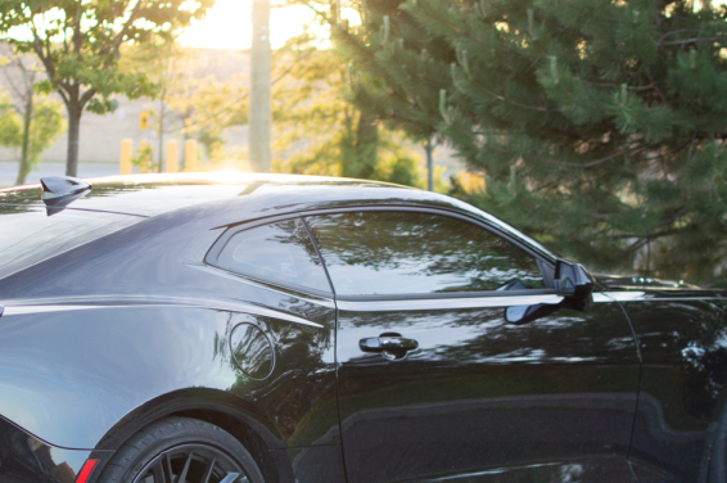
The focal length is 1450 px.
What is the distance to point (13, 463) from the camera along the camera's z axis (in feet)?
13.0

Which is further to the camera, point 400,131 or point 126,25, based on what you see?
point 126,25

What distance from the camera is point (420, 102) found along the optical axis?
1215cm

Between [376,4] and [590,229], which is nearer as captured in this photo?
[590,229]

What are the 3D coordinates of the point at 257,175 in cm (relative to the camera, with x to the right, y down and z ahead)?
(-39, -24, 532)

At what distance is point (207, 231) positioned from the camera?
4725mm

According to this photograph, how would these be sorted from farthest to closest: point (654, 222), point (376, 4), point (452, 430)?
point (376, 4) > point (654, 222) > point (452, 430)

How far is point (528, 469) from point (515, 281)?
709 mm

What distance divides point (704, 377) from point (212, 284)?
2318 mm

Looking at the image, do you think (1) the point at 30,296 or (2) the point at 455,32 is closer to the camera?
(1) the point at 30,296

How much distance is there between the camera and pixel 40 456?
400 centimetres

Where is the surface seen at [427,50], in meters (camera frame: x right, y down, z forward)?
(0.51, -1.57, 12.08)

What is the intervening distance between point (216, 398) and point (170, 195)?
0.90 metres

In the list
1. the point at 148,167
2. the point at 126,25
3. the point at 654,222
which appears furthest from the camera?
the point at 148,167

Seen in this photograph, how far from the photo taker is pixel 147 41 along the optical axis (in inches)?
670

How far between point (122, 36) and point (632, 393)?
11.9m

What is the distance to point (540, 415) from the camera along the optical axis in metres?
5.35

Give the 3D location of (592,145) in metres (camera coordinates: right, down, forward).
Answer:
(1.78, -0.74, 11.55)

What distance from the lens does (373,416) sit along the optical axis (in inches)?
190

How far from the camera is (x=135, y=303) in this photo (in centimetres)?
436

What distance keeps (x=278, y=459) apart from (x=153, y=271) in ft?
2.35

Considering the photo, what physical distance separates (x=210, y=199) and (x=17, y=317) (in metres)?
0.99

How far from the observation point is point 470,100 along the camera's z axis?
11.3 m
